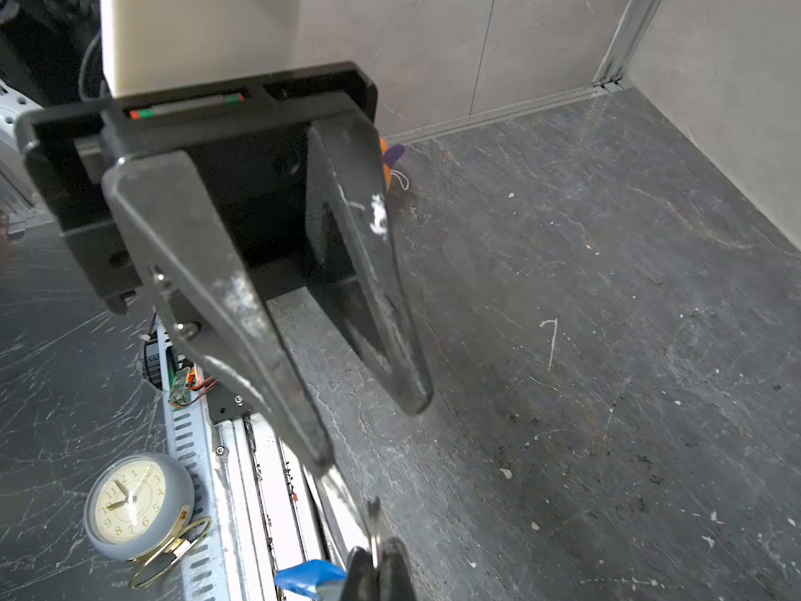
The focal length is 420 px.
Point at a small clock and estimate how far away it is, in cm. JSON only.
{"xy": [140, 503], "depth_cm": 37.4}
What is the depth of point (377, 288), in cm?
11.4
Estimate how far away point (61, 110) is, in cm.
10.5
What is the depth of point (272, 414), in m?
0.102
